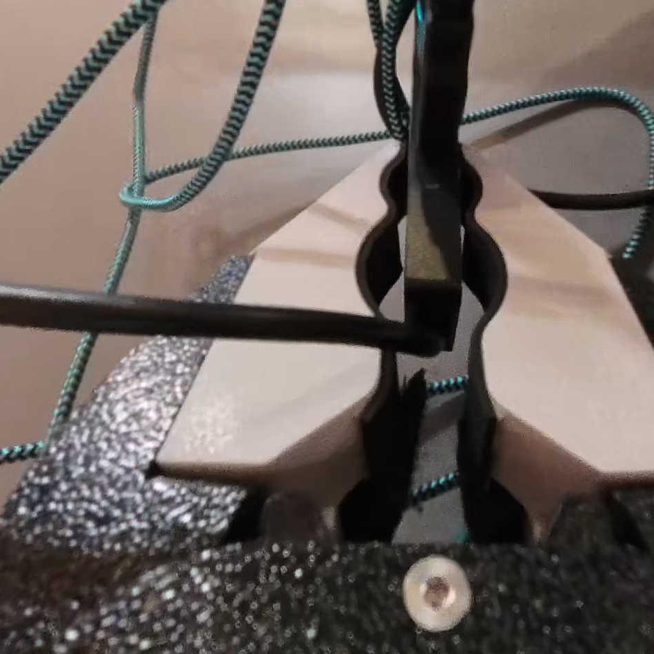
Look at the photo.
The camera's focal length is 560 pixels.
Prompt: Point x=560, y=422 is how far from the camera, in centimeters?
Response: ~6.8 centimeters

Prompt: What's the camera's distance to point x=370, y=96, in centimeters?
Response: ~20.9 centimeters

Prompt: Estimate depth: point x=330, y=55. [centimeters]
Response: ~22.7 centimeters

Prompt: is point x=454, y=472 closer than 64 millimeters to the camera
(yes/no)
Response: no

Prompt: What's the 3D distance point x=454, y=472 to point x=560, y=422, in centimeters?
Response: ~8.7 centimeters

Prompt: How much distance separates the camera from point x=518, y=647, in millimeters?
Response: ~51 millimeters

